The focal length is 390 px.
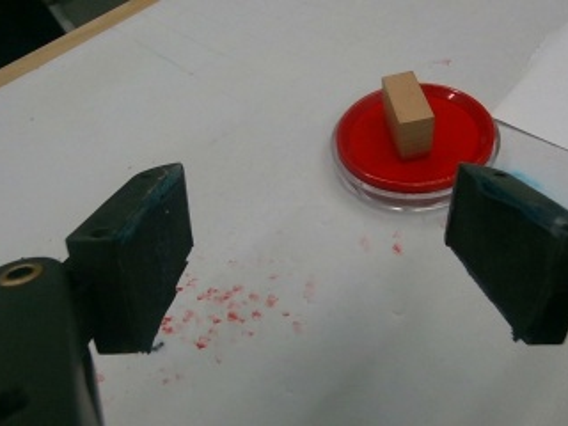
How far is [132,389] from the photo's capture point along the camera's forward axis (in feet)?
0.503

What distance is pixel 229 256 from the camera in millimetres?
183

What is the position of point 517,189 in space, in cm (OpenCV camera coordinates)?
(5.5, -0.6, 8.7)

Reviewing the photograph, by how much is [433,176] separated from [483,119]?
1.76 inches

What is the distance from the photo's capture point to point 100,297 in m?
0.075

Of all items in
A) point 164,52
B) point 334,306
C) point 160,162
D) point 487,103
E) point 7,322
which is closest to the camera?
point 7,322

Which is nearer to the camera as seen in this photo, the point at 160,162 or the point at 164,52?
the point at 160,162

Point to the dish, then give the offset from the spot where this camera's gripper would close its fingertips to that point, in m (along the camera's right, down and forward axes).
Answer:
(446, 134), offset (0.069, -0.034, 0.076)

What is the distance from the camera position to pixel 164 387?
15.1cm

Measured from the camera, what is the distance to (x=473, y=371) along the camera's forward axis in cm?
13.1

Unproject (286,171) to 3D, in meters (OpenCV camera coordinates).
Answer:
(0.002, -0.023, 0.210)

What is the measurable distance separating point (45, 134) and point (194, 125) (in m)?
0.120

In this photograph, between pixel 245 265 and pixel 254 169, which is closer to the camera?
pixel 245 265

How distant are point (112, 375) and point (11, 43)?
5.464 ft

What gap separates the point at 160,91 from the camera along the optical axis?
289 millimetres

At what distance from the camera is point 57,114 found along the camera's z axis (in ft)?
0.982

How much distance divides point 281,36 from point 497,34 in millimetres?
154

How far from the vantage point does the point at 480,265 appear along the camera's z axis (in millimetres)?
94
